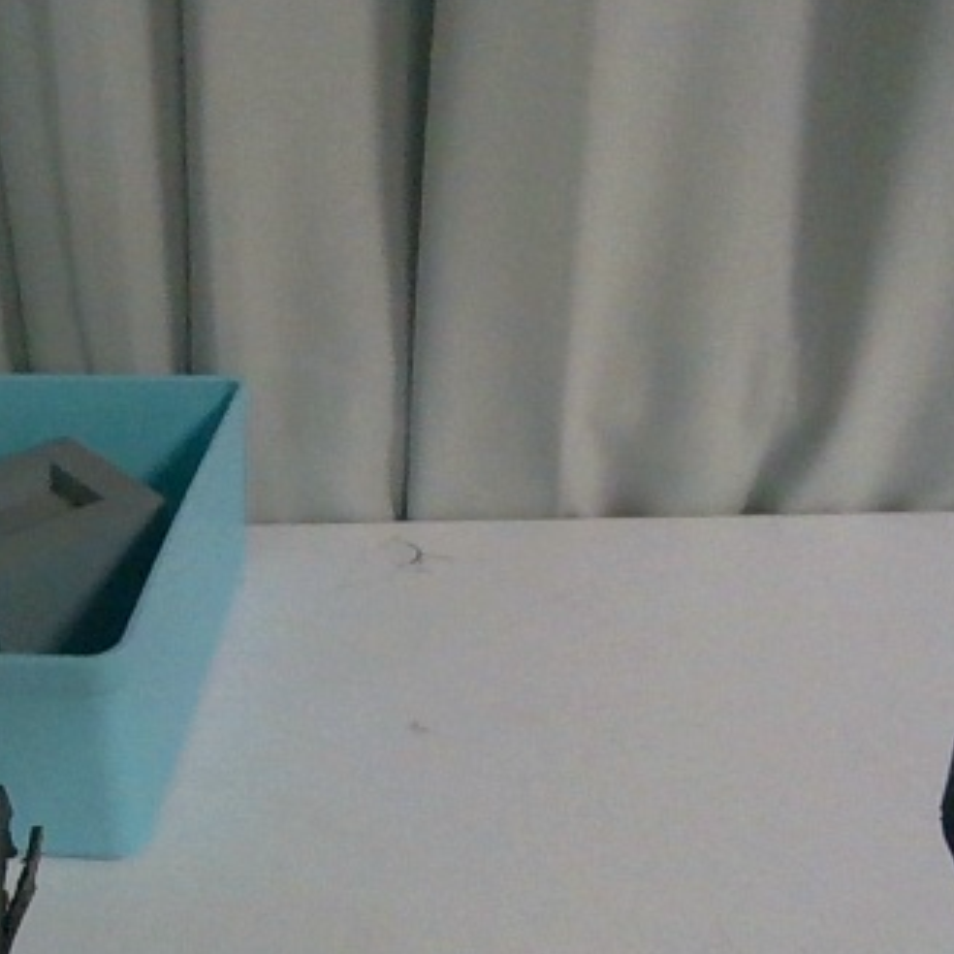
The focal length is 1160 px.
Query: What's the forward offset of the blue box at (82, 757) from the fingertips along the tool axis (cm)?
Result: 23.8 cm along the approach axis.
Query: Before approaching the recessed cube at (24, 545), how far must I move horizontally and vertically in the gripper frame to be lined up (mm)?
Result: It's 140 mm left and 177 mm down.
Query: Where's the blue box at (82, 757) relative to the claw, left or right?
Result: Left for the blue box at (82, 757).
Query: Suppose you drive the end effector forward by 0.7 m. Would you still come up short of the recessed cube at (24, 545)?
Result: No
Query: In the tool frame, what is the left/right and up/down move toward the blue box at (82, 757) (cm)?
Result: Move 9.9 cm left and 20.4 cm down.
